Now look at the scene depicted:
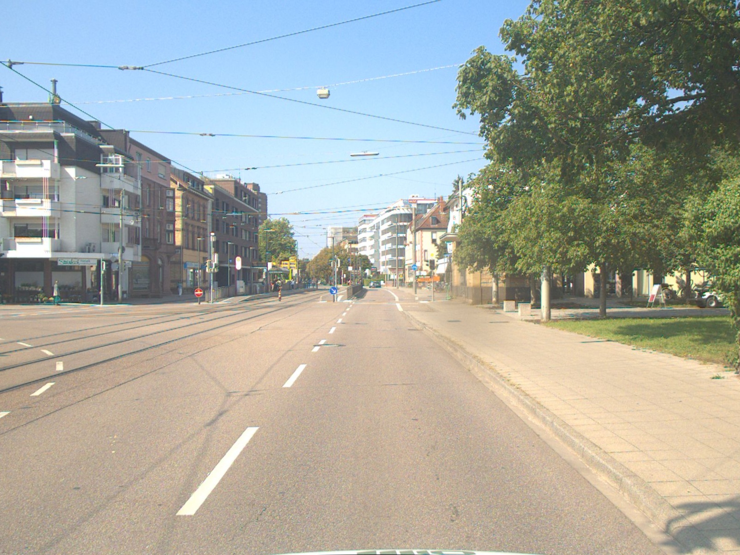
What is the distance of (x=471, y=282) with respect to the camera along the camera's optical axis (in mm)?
45782

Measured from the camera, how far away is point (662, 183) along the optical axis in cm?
2642

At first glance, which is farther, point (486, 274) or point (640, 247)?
point (486, 274)

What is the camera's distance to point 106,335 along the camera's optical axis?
74.5 feet

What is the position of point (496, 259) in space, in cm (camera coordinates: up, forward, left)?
(90, 3914, -661)

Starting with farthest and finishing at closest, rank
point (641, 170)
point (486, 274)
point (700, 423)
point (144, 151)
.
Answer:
point (144, 151)
point (486, 274)
point (641, 170)
point (700, 423)

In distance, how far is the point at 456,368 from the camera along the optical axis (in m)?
13.3

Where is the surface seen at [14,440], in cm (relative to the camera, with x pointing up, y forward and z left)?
(-155, 749, 355)

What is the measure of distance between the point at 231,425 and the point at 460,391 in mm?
3715

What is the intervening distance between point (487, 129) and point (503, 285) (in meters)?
29.4

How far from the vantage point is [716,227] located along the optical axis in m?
9.42

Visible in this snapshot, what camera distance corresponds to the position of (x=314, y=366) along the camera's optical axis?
13.3m

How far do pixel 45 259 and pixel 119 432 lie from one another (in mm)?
54709

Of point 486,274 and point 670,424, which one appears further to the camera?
point 486,274

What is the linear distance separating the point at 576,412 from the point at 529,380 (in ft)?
8.63

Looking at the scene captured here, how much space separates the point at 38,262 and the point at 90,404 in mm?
52777

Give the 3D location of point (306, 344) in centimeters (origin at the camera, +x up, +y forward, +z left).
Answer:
(-156, 1834, 155)

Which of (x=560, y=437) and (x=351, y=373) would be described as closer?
(x=560, y=437)

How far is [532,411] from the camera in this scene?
894cm

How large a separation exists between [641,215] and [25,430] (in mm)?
22539

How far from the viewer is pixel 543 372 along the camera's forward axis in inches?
454

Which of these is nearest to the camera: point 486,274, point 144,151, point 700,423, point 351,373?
point 700,423

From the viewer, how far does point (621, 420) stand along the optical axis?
7554 millimetres
